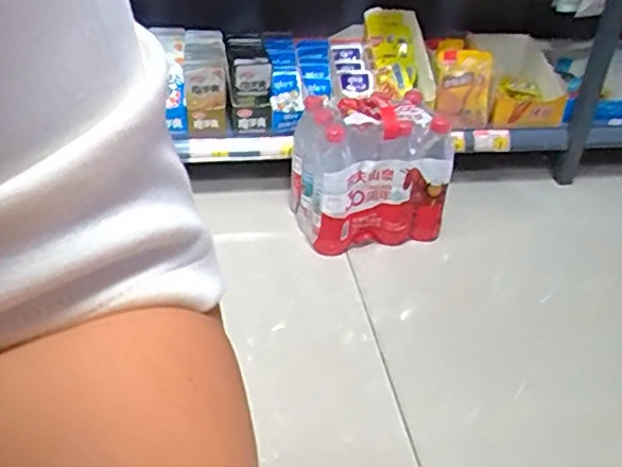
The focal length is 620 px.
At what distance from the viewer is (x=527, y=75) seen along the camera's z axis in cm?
167.9

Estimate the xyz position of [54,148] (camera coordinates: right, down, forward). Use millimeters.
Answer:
(-58, -19, 139)

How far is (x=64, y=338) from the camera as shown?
149 mm

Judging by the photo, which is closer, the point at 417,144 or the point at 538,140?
the point at 417,144

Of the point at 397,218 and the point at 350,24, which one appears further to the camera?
the point at 350,24

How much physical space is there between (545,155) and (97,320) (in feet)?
5.159

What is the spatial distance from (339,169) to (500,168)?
0.606m

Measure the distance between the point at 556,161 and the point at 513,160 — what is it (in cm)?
19.4

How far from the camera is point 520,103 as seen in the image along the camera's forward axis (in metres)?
1.544

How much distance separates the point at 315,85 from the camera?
1.334 meters

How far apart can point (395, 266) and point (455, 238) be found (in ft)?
1.220

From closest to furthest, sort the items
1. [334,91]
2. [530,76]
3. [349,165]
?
[349,165] < [334,91] < [530,76]

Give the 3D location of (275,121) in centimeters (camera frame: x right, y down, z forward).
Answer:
(-7.0, -21.9, 120.9)

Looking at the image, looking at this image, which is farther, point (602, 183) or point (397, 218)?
point (602, 183)

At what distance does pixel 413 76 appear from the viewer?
1394 mm

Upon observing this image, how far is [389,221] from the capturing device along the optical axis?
1.133 m

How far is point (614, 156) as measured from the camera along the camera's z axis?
5.217 ft

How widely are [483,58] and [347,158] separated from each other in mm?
554

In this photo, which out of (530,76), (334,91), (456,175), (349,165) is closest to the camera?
(349,165)

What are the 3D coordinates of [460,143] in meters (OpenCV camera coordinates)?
(0.330, -0.198, 1.365)

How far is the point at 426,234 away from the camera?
1198mm

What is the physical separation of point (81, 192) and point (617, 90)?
2.141 metres

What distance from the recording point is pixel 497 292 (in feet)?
5.389
